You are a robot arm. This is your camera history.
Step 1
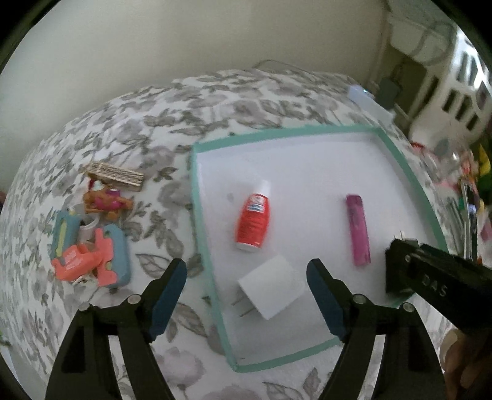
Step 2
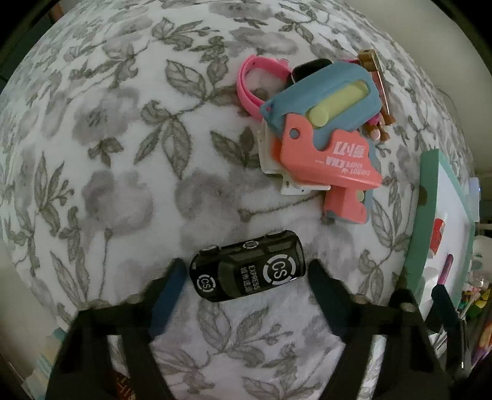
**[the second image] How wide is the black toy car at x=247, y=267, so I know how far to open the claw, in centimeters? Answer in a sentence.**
The black toy car at x=247, y=267 is roughly 3.2 cm across.

